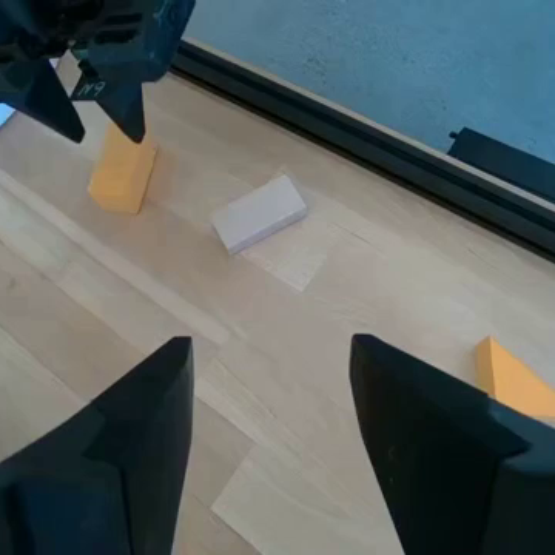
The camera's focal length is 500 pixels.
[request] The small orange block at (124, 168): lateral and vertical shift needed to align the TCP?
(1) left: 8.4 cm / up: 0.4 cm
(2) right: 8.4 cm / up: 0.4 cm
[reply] 1
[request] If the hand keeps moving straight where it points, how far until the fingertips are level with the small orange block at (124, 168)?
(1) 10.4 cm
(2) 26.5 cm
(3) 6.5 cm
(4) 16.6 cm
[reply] 2
